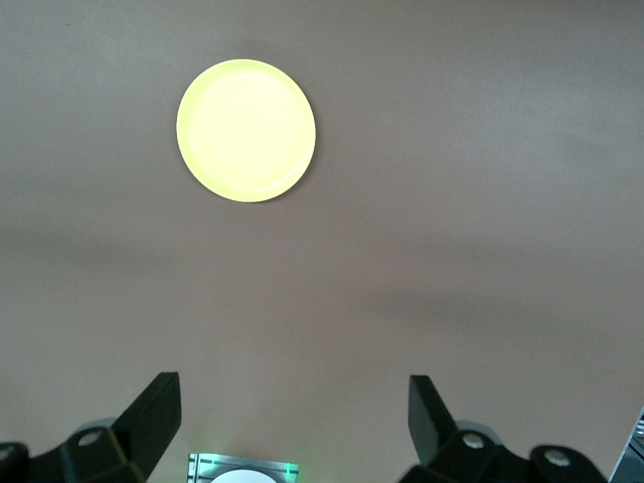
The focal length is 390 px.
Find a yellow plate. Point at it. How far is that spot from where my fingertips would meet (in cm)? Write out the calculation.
Where the fingertips would meet: pixel (298, 384), depth ≈ 16.4 cm
Yellow plate: pixel (245, 118), depth ≈ 53.1 cm
Forward = object depth − fingertip depth = 53.1 − 16.4 = 36.7 cm
Right of the fingertips ≈ -9.8 cm
Down from the fingertips ≈ -23.0 cm
Distance = √(forward² + right² + down²) = √(36.7² + (-9.8)² + (-23.0)²) = 44.4 cm
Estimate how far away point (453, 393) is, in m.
0.656
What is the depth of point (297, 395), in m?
0.652
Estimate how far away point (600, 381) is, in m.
0.656
